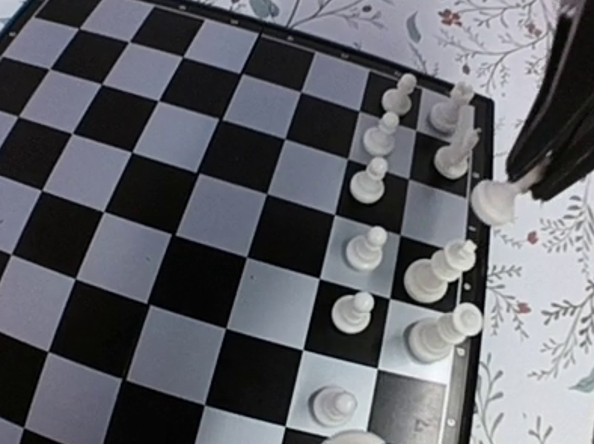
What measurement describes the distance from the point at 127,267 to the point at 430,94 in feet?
0.604

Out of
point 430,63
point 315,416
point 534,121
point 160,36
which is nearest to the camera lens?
point 534,121

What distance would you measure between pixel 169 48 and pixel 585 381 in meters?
0.281

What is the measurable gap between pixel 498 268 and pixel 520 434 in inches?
3.41

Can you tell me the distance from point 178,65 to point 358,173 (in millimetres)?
108

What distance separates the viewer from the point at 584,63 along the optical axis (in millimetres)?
130

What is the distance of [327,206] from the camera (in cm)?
23.0

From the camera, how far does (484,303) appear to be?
0.740ft

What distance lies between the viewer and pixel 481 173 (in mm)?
256

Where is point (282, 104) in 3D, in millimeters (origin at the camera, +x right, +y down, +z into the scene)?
(-8, -58, 251)

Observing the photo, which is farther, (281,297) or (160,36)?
(160,36)

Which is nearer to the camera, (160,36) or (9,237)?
(9,237)

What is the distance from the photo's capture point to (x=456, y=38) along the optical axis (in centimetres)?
32.6

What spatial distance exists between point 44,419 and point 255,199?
0.419ft

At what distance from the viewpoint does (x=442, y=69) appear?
12.16 inches

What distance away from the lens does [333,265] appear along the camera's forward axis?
0.717 ft

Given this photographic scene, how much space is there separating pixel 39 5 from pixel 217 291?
0.647 ft

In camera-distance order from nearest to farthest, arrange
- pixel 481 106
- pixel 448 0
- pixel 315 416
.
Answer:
pixel 315 416, pixel 481 106, pixel 448 0

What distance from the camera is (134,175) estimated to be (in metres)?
0.220

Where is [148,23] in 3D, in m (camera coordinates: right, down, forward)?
(-0.083, -0.107, 0.260)

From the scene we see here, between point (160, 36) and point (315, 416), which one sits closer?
point (315, 416)

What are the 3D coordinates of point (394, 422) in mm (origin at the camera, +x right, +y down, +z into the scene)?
(37, 80, 193)

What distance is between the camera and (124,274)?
20.0 cm
